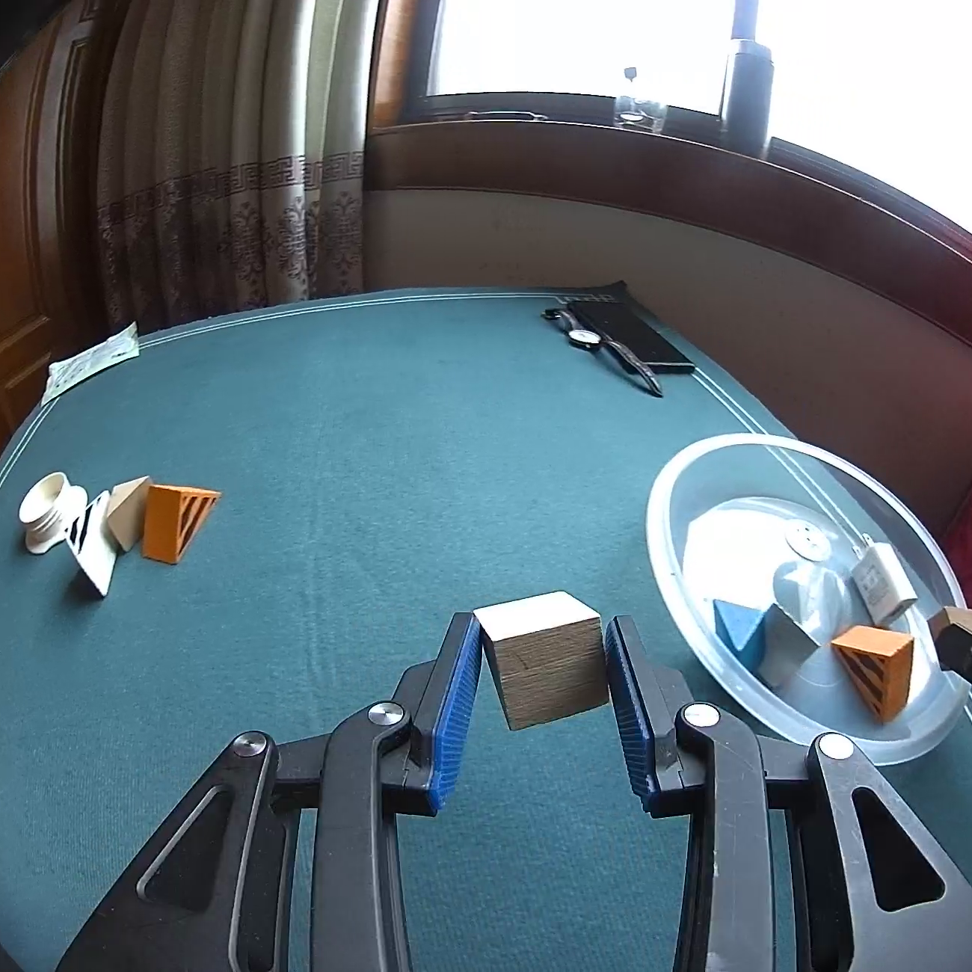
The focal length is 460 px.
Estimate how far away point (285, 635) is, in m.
0.180
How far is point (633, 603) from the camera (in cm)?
22.0
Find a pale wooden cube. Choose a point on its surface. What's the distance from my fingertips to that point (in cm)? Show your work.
Where the fingertips would meet: at (539, 626), depth ≈ 13.1 cm
Pale wooden cube: at (545, 656), depth ≈ 11.1 cm
Ahead = object depth − fingertip depth = 11.1 − 13.1 = -2.0 cm
Right of the fingertips ≈ 0.2 cm
Down from the fingertips ≈ 0.3 cm
Distance = √(ahead² + right² + down²) = √((-2.0)² + 0.2² + 0.3²) = 2.0 cm
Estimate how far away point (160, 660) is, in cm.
15.2
